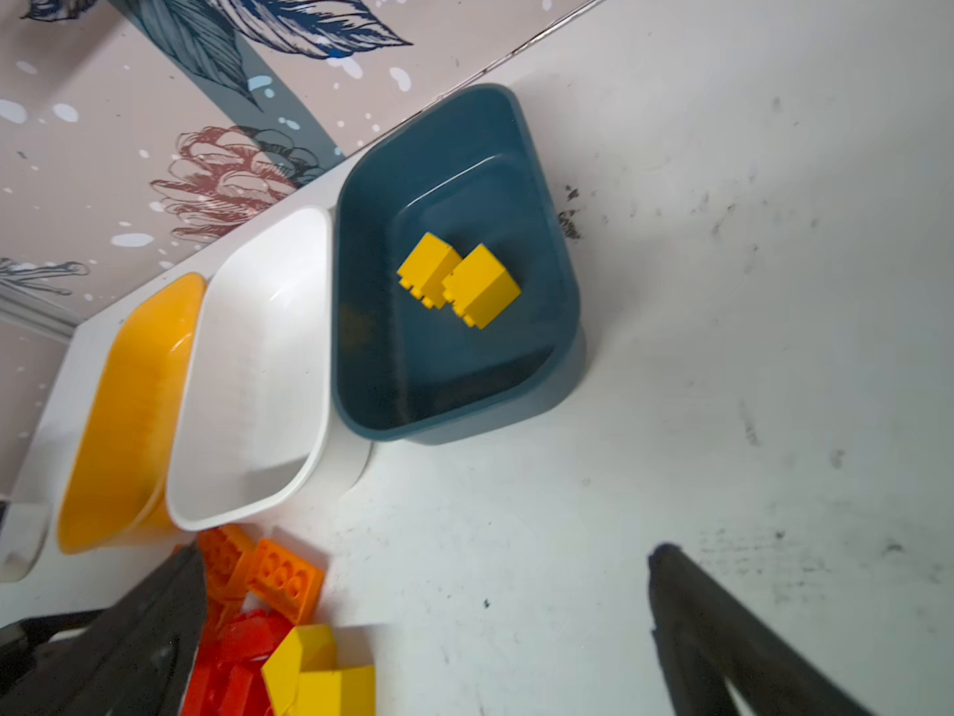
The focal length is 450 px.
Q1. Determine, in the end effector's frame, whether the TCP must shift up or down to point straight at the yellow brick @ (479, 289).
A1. Down.

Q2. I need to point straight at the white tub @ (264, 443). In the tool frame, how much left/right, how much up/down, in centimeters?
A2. Left 14.1 cm / down 18.8 cm.

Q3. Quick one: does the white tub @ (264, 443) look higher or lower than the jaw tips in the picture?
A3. Higher.

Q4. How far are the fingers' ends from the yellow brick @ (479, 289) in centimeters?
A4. Roughly 21.7 cm.

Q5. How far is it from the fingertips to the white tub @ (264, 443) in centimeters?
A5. Roughly 33.8 cm.

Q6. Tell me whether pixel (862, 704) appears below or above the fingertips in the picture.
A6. Below.

